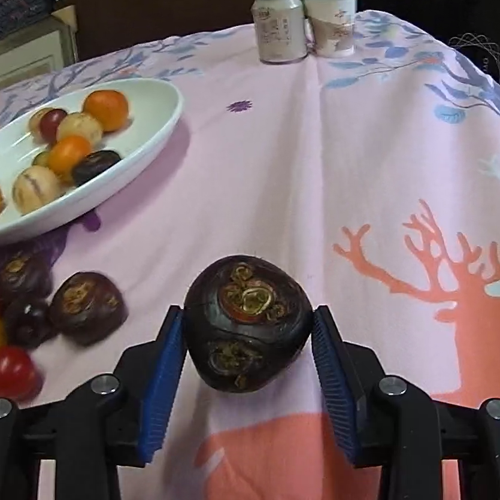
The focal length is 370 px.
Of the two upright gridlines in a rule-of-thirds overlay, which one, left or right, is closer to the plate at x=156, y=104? left
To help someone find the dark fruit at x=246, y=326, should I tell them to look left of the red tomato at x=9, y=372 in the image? no
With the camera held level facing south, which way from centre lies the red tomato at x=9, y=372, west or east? east
